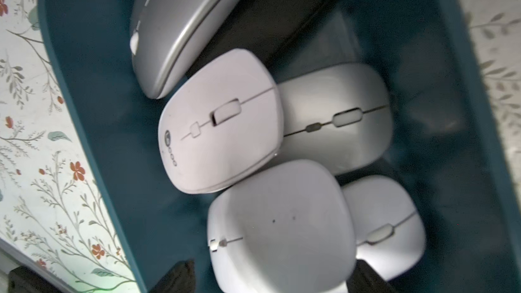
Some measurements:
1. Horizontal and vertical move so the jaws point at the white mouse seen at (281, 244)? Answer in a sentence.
Slide 0.7 centimetres to the right and 0.4 centimetres up.
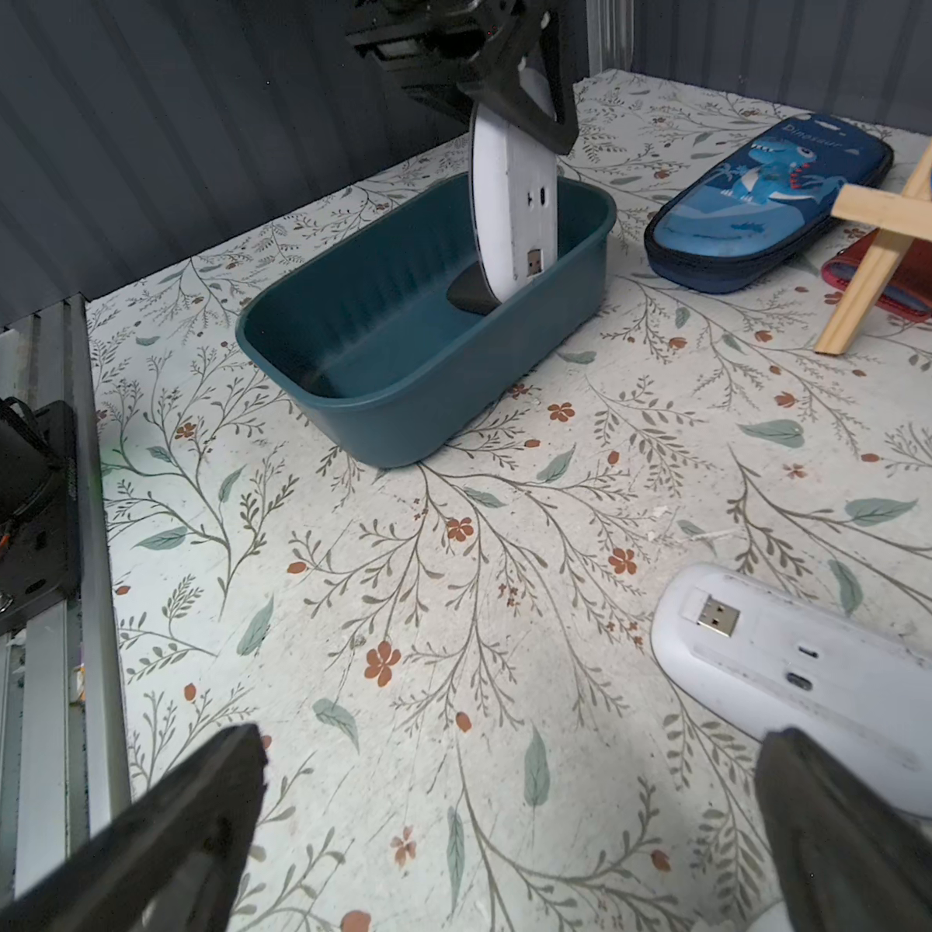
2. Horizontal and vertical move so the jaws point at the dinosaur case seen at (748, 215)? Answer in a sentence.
Slide 15.9 centimetres to the right and 6.6 centimetres up.
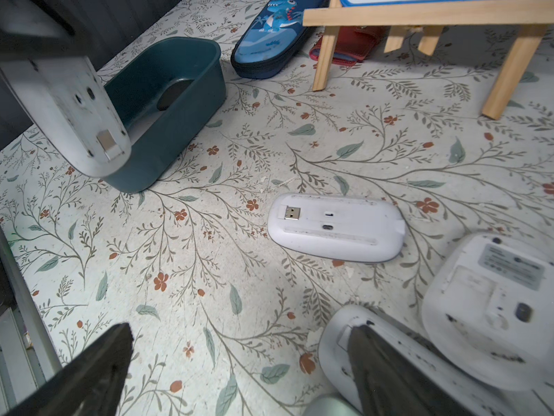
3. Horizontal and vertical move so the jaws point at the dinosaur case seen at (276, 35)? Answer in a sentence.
Slide 4.9 centimetres to the right and 14.3 centimetres up.
